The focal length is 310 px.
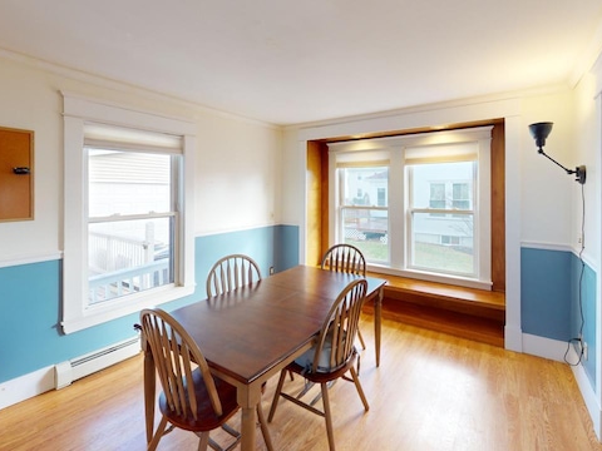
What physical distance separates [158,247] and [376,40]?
8.67 feet

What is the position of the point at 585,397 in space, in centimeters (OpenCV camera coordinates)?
(194, 117, 196)

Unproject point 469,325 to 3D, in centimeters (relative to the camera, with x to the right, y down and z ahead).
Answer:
(175, 103, 307)

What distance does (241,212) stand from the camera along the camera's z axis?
12.6ft

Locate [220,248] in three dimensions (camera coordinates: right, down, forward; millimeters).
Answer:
(-894, 263, 3617)

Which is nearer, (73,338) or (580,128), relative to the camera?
(580,128)

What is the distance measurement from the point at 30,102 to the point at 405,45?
2.55m

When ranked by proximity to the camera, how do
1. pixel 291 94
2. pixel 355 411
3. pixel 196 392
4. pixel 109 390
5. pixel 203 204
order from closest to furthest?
1. pixel 196 392
2. pixel 355 411
3. pixel 109 390
4. pixel 291 94
5. pixel 203 204

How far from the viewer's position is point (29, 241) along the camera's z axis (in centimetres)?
234

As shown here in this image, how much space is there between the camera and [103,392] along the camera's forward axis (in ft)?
7.77

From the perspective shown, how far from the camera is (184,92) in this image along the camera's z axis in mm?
2926

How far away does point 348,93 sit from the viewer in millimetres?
2810

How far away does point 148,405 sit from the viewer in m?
1.66

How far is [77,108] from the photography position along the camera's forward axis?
8.10ft

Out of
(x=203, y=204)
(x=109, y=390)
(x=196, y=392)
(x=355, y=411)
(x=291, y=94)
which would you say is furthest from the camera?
(x=203, y=204)

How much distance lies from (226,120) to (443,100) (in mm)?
2320

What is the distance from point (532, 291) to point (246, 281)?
280 cm

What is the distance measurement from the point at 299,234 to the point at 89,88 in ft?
8.43

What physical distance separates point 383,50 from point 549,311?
2.53 meters

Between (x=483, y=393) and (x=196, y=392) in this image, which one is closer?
(x=196, y=392)

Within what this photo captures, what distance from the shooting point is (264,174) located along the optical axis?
411 centimetres

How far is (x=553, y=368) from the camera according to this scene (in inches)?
93.3

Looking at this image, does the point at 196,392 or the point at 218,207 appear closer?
the point at 196,392
